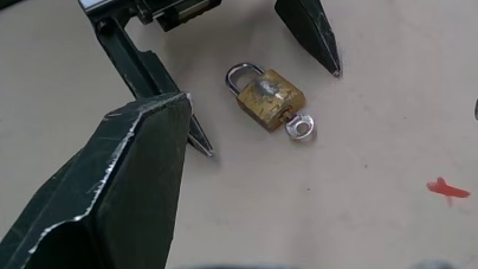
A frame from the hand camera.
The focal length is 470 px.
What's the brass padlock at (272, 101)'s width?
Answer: 0.024 m
